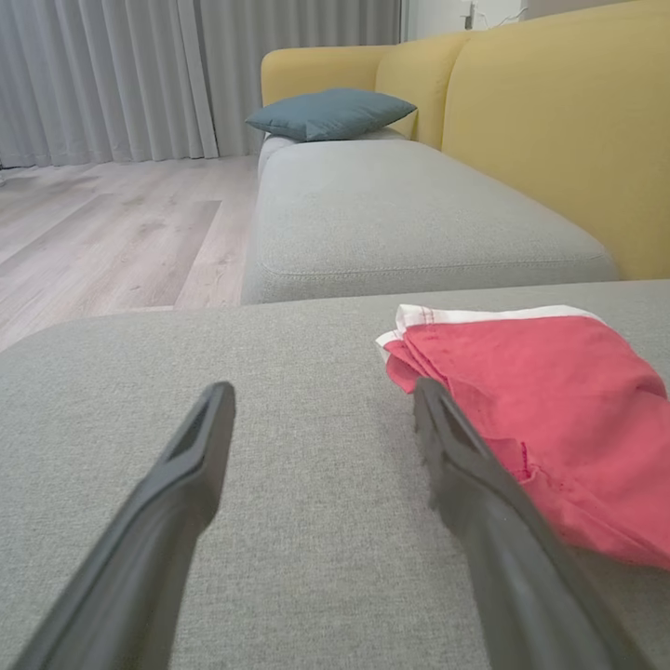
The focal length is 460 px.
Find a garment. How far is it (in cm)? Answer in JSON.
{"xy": [556, 389], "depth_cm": 22.0}
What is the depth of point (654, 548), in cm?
16.0
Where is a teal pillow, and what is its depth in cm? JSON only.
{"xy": [341, 113], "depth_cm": 158.5}
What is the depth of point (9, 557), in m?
0.224
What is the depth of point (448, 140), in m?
1.454
